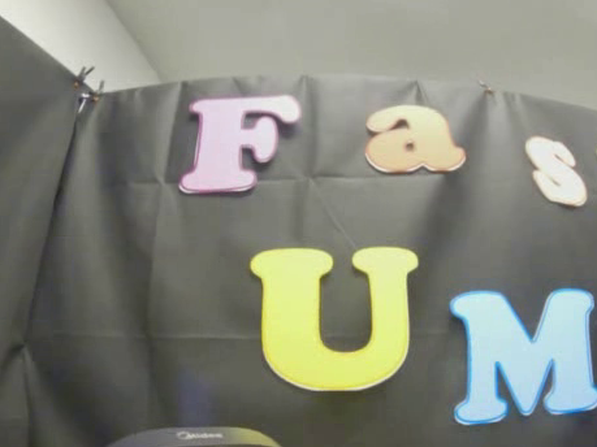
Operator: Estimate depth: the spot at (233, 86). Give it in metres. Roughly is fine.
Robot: Approximately 1.20 m.
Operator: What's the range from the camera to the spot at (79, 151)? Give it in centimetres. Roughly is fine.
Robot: 106 cm or so.
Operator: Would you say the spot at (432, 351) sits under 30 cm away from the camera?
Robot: No
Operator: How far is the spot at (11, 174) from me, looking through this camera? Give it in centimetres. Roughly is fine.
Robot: Estimated at 84 cm.
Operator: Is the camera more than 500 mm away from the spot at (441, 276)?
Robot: Yes
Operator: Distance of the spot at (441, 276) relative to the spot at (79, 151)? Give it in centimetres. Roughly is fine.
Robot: Straight line: 102 cm.
